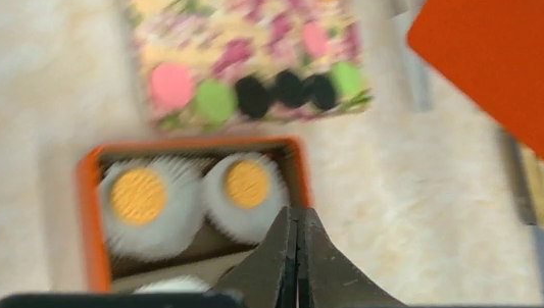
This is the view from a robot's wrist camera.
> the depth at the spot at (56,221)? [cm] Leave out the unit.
36.3
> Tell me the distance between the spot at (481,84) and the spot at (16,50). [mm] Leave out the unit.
386
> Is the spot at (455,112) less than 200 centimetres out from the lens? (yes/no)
Yes
